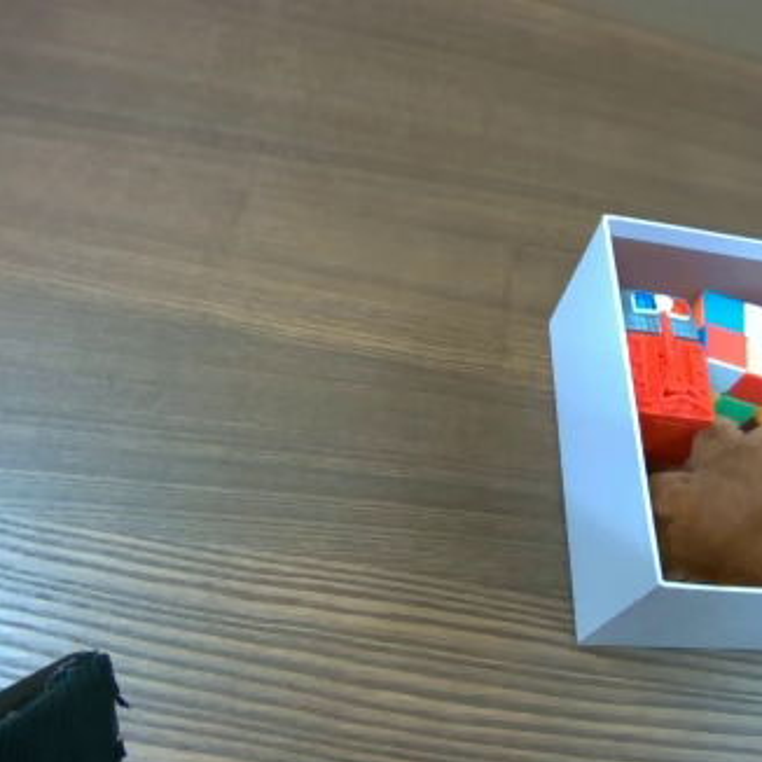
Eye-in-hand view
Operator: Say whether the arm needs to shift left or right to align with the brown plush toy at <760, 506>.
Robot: That's right.
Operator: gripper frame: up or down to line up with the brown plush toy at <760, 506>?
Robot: It's down.
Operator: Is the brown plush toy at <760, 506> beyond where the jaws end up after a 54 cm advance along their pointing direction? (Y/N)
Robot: N
